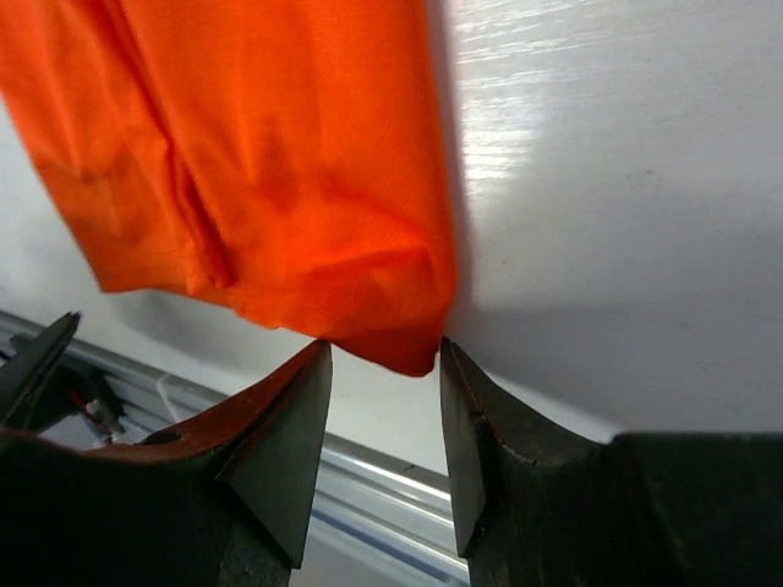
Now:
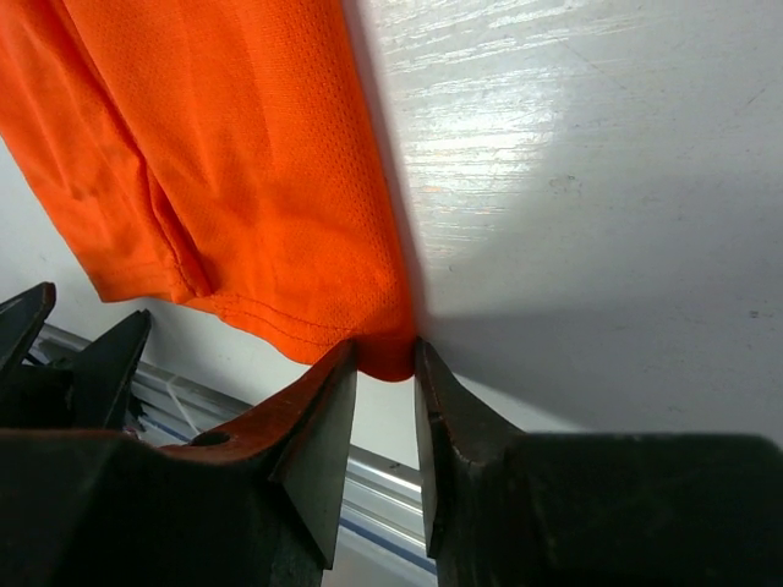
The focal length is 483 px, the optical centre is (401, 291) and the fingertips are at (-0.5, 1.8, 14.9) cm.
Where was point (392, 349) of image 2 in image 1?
[427, 344]
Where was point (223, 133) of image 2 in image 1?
[269, 117]
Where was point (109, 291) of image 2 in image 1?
[109, 281]
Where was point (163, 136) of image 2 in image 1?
[200, 118]
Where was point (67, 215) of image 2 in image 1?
[72, 200]
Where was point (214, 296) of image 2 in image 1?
[233, 289]
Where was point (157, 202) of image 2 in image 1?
[183, 188]
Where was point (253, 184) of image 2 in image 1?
[296, 169]
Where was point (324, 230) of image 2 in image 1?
[374, 219]
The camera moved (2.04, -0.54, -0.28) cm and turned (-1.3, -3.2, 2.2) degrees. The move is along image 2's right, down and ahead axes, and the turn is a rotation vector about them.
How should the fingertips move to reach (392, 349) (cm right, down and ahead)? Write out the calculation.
Same point in image 1: (427, 344)
Lens distortion: small
With the camera's turn undone = (427, 344) rotated by (1.3, 3.2, -2.2) degrees = (456, 332)
Parallax in x = 456 - 392 = 64 px
Pixels from centre = 456 - 401 = 55 px
Depth = (focal length · move right - pixels from centre · move ahead) / parallax = (483 · 2.04 - 55 · (-0.28)) / 64 = (985.32 - (-15.4)) / 64 = 1000.72 / 64 = 15.6 cm
Right of the camera = (x - centre x) · depth / focal length = (392 - 401) · 15.6 / 483 = -0.3 cm
Down from the camera = (y - centre y) · depth / focal length = (349 - 291) · 15.6 / 483 = 1.9 cm
Offset = (right, down, depth) - fingertips = (-0.3, 1.9, 15.6) - (-0.5, 1.8, 14.9) = (0.2, 0.1, 0.7) cm
Between the fingers? yes
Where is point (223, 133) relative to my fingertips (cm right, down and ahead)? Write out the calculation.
Same point in image 1: (269, 117)
Lens distortion: small
With the camera's turn undone = (269, 117) rotated by (1.3, 3.2, -2.2) degrees = (290, 112)
Parallax in x = 290 - 223 = 67 px
Pixels from centre = 290 - 401 = -111 px
Depth = (focal length · move right - pixels from centre · move ahead) / parallax = (483 · 2.04 - (-111) · (-0.28)) / 67 = (985.32 - 31.08) / 67 = 954.24 / 67 = 14.2 cm
Right of the camera = (x - centre x) · depth / focal length = (223 - 401) · 14.2 / 483 = -5.2 cm
Down from the camera = (y - centre y) · depth / focal length = (133 - 291) · 14.2 / 483 = -4.6 cm
Offset = (right, down, depth) - fingertips = (-5.2, -4.6, 14.2) - (-0.5, 1.8, 14.9) = (-4.7, -6.4, -0.7) cm
Between the fingers? no
